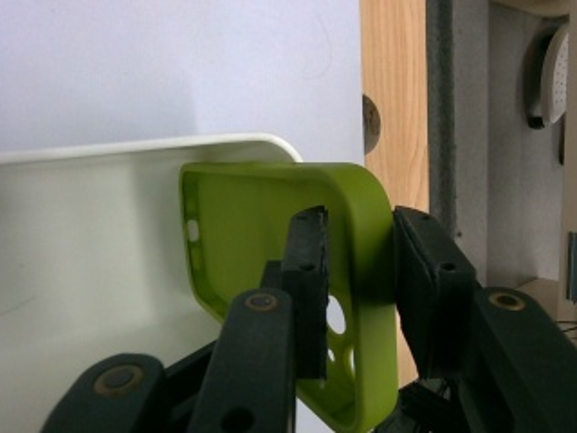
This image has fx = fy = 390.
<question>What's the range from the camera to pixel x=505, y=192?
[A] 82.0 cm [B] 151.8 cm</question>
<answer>B</answer>
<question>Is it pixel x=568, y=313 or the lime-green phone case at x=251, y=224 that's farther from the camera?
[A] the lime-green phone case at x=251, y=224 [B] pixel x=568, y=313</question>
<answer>B</answer>
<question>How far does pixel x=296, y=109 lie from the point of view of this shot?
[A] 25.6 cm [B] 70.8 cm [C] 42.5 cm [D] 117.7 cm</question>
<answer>A</answer>
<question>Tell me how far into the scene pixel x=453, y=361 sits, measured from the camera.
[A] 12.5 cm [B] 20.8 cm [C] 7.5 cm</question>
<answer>C</answer>
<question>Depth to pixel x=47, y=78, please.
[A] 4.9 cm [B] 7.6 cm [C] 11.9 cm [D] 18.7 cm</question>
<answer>D</answer>
